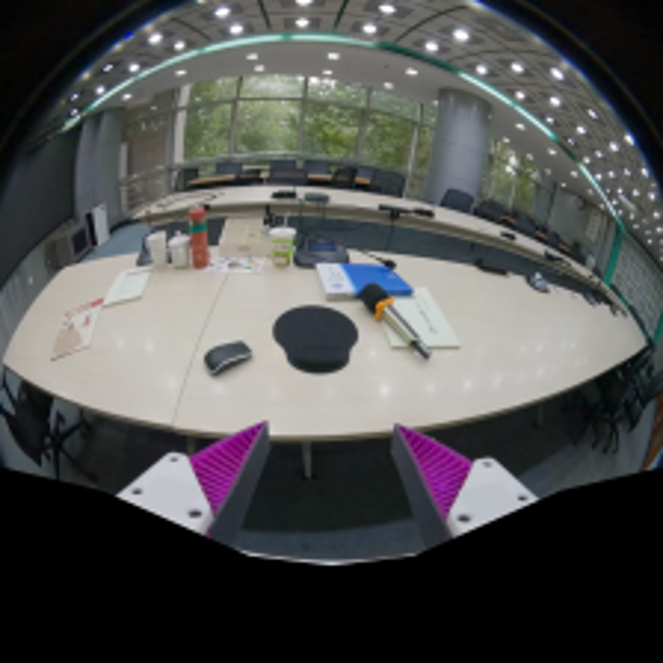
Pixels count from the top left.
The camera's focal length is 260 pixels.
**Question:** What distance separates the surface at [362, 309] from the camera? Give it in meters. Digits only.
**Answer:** 0.751

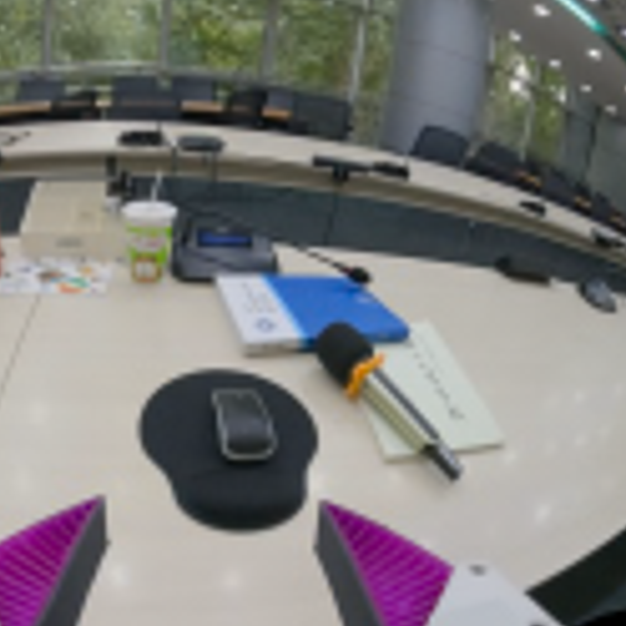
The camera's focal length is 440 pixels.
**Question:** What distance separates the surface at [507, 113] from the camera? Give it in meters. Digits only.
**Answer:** 6.105

